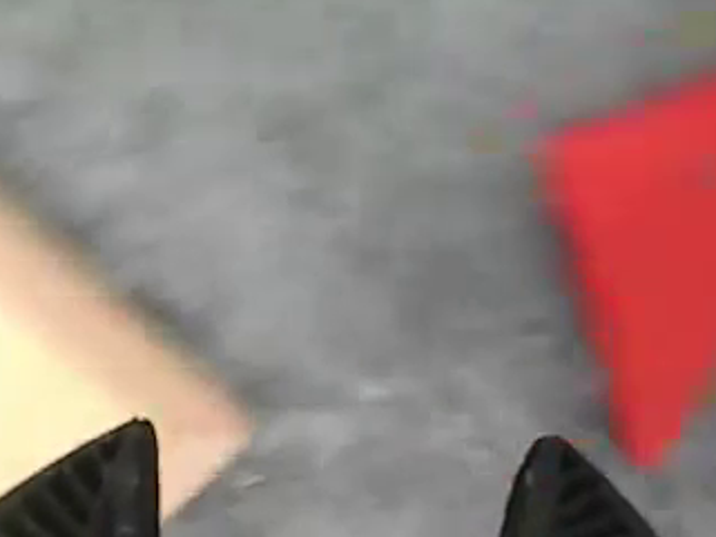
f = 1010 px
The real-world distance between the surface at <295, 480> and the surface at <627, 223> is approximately 7.9 cm.
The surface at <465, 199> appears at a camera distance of 19.0 cm.
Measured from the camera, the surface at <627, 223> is 19.7 cm away.
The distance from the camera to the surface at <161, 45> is 17.7 cm.
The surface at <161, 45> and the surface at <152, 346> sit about 5.4 cm from each other.
